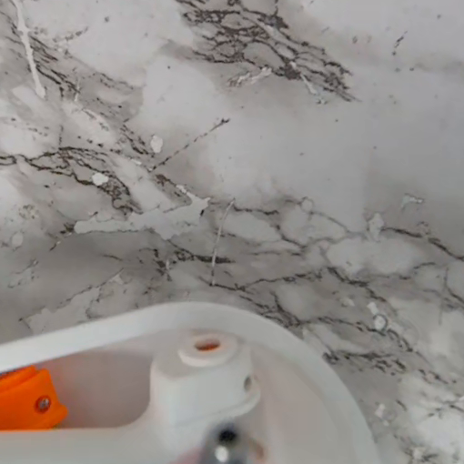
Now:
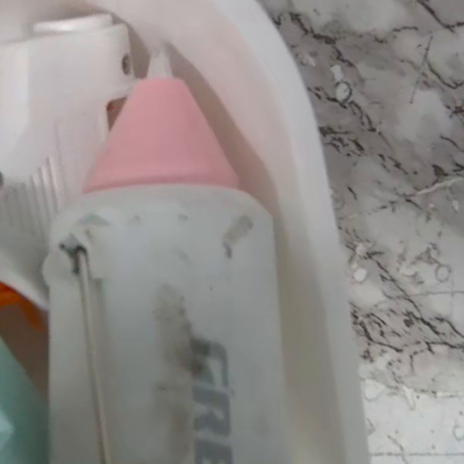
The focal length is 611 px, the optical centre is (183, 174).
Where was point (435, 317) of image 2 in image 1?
out of view
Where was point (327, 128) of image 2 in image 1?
[371, 355]
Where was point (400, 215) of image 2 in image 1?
[447, 420]
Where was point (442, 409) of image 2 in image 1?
out of view
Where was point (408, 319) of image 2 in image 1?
out of view
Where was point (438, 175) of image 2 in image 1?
out of view
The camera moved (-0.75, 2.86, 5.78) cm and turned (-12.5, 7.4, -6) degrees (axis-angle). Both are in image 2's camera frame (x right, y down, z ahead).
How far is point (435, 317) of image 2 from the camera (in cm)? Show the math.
Match in image 1: out of view, so can't triangulate
Depth by eye ≈ 19.5 cm
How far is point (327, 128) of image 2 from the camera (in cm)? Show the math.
Match in image 1: (371, 355)
Lens distortion: small, but non-square pixels can throw off triangulation
Depth by eye ≈ 17.8 cm
